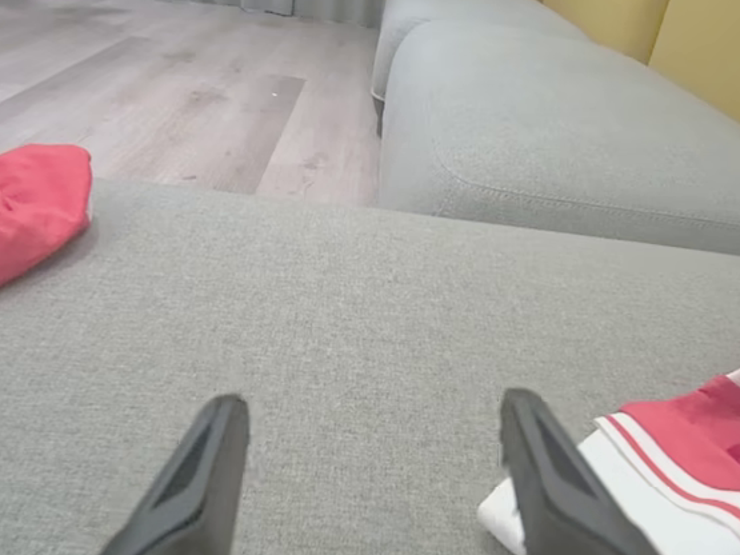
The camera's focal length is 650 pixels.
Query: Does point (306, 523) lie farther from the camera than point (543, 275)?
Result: No.
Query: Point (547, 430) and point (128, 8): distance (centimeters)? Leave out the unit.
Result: 365
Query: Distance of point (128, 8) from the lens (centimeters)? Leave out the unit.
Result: 328
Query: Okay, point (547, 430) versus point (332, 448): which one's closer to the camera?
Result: point (547, 430)
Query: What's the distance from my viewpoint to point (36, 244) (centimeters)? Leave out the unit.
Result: 34
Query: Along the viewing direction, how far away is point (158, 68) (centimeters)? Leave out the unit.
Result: 230
